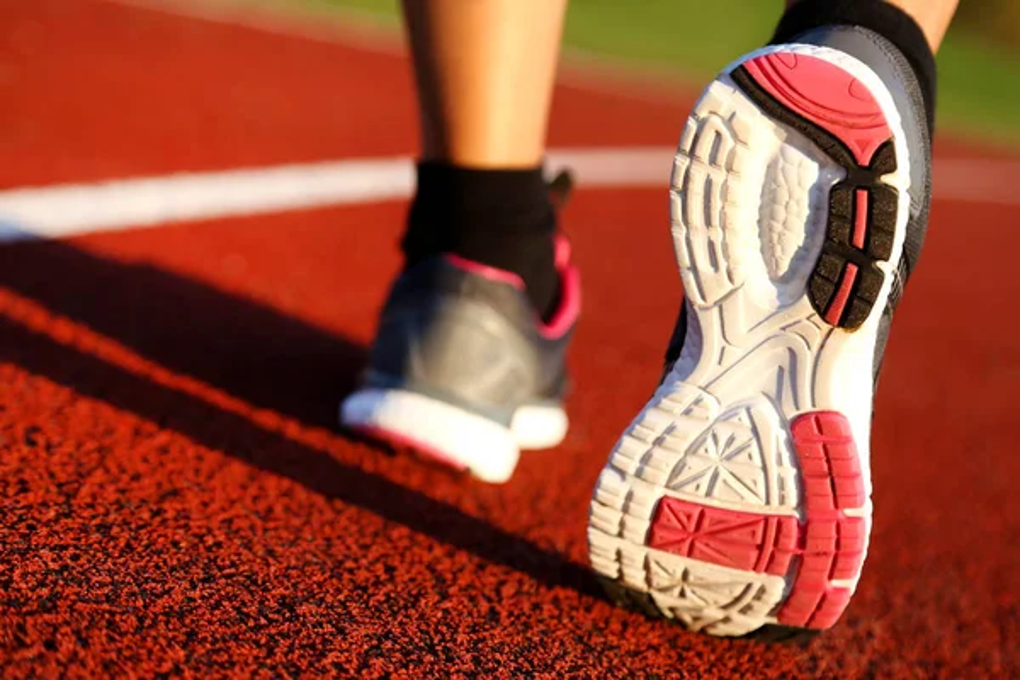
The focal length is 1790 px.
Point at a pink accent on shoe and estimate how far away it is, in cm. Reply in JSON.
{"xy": [784, 532], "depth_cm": 65.9}
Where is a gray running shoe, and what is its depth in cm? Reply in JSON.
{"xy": [468, 366], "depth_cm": 80.6}
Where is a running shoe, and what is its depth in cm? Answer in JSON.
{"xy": [772, 345], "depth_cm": 66.7}
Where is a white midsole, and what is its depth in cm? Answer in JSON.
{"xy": [456, 429], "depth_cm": 77.9}
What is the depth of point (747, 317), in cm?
67.0
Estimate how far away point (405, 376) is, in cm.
80.2
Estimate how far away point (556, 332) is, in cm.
86.3
